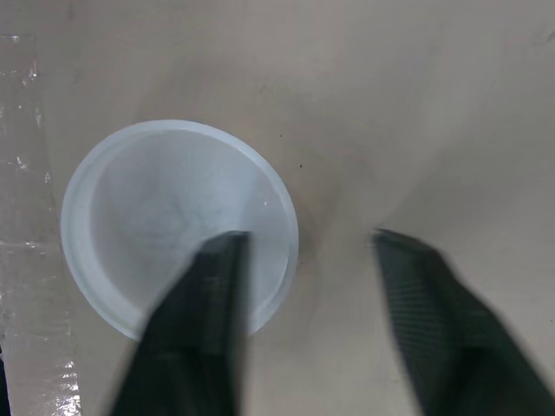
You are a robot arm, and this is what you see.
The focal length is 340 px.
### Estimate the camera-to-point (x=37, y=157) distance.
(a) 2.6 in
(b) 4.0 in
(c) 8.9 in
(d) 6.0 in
b

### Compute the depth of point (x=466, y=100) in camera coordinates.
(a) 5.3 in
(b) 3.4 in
b

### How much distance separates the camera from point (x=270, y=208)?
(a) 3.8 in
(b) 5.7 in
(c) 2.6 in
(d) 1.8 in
a

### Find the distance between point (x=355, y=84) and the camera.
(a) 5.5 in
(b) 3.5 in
b

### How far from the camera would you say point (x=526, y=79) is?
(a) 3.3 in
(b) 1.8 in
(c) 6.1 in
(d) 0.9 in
a

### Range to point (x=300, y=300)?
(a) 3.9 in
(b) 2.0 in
a

